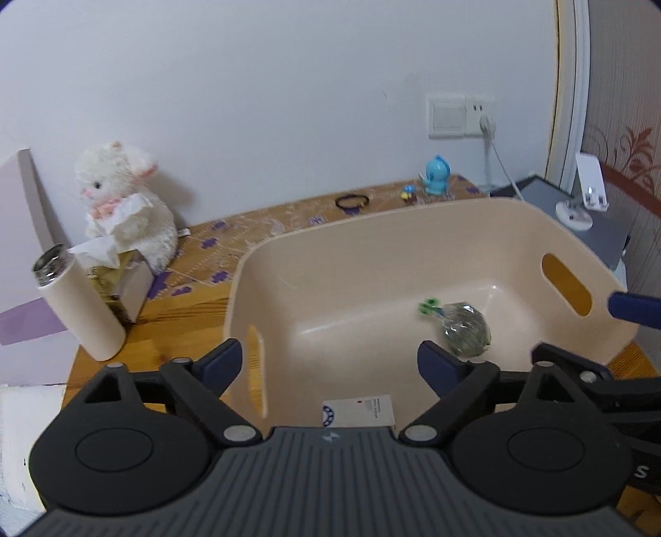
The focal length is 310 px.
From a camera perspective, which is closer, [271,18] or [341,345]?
[341,345]

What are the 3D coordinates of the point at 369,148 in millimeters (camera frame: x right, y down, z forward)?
(72, -228, 553)

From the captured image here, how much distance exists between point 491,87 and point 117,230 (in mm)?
747

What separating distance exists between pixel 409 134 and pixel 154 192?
1.646ft

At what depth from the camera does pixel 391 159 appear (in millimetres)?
576

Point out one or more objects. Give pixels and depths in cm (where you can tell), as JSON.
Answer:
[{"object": "cream flask", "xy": [77, 302], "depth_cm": 26.3}, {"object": "tissue box", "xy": [120, 281], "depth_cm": 35.1}, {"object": "beige plastic tub", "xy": [413, 231], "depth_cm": 29.7}, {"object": "black hair tie", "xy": [352, 201]}, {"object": "blue figurine", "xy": [437, 174], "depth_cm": 52.1}, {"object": "white plush lamb", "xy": [128, 207], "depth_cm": 38.3}]

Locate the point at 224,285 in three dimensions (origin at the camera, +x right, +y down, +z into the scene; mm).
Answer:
(-148, 23, 409)

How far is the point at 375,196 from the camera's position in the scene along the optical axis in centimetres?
56.0

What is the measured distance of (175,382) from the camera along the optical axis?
0.260 feet

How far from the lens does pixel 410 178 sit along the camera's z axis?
2.003 ft

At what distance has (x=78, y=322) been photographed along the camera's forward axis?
27.2cm

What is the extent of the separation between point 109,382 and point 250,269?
178 mm

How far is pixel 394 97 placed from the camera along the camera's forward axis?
49.6 centimetres

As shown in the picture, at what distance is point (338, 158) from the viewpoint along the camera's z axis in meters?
0.552

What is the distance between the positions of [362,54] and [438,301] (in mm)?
423

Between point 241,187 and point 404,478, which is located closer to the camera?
point 404,478

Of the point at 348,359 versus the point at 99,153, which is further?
the point at 99,153

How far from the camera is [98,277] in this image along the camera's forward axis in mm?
345
